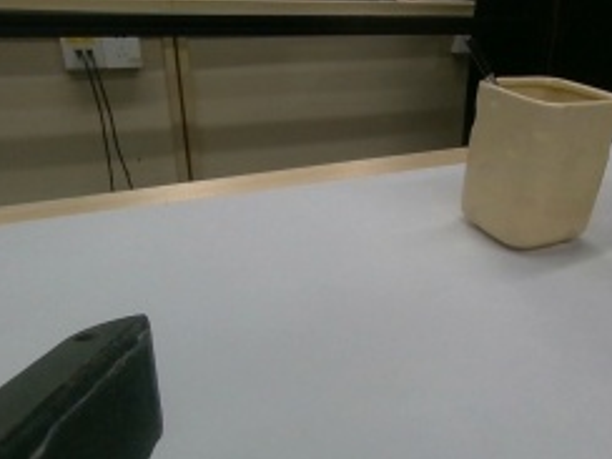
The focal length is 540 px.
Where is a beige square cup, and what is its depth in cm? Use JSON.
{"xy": [548, 119], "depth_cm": 34.9}
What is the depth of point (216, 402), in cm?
25.5
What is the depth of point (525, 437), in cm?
24.6
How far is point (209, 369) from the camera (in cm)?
27.4
